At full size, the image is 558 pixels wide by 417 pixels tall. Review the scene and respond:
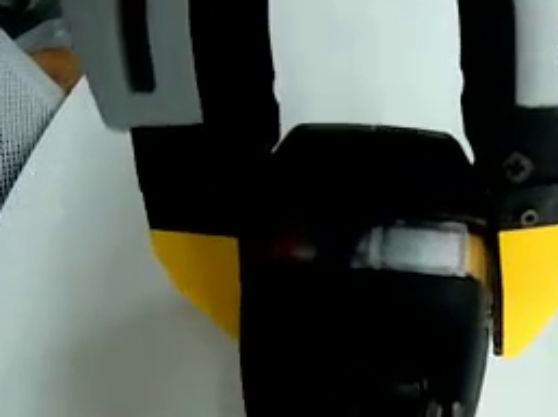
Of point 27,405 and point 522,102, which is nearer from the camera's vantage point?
point 522,102

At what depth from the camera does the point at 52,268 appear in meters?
0.180

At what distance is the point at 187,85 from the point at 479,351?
0.064 meters

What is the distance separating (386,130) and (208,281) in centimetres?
4.8

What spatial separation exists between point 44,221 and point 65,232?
1.9cm

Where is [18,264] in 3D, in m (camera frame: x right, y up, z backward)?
(-0.121, -0.019, -0.186)

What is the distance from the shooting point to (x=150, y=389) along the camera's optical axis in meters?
0.140

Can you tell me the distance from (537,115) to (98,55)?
75mm

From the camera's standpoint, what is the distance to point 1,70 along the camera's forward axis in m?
0.246

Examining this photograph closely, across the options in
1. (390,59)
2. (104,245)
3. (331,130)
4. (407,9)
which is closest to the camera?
(331,130)

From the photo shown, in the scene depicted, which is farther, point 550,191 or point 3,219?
point 3,219

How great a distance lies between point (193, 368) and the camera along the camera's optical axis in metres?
0.143

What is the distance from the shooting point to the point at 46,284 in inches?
6.92

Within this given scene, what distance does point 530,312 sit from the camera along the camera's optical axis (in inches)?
3.28

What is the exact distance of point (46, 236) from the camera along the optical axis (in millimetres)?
194

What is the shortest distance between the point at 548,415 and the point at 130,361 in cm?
14.2

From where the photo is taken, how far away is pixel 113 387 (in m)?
0.142

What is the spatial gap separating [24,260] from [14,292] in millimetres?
17

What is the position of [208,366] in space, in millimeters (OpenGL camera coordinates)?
(-24, -51, -143)

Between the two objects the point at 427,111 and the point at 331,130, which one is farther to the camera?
the point at 427,111

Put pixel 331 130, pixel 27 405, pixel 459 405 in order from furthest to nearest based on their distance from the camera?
pixel 27 405, pixel 331 130, pixel 459 405

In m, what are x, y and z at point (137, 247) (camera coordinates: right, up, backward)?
(-0.058, -0.014, -0.180)

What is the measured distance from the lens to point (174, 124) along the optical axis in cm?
7.9
